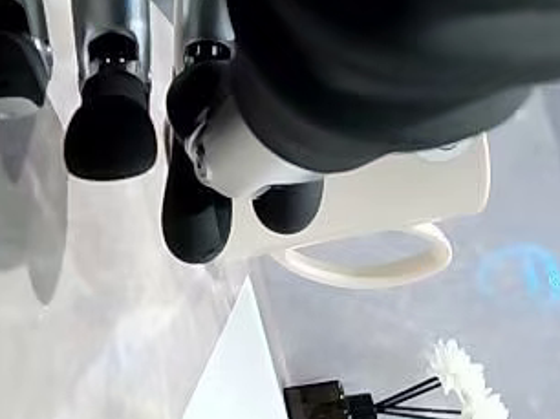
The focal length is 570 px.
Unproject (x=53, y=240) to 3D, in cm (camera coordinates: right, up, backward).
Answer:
(-5.6, -0.8, -13.7)

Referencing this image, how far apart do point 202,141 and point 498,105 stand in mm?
57

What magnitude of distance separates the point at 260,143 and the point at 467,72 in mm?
37

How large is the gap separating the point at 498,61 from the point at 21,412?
0.107 m

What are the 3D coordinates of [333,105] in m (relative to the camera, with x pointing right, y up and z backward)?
(0.006, 0.013, -0.070)

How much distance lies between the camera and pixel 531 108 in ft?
1.702

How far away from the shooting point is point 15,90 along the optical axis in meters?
0.112

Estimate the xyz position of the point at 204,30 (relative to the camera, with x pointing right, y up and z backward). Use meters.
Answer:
(-0.017, 0.040, -0.126)

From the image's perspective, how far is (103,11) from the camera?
0.443 ft

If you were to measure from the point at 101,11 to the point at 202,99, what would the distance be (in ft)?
0.138

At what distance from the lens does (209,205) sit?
13.0 cm

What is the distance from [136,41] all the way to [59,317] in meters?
0.073

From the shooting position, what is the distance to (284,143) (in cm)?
8.5

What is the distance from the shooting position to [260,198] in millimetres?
132

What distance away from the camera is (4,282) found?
4.50 inches

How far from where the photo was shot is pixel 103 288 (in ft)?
0.526

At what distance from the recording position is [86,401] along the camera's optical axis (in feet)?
0.457
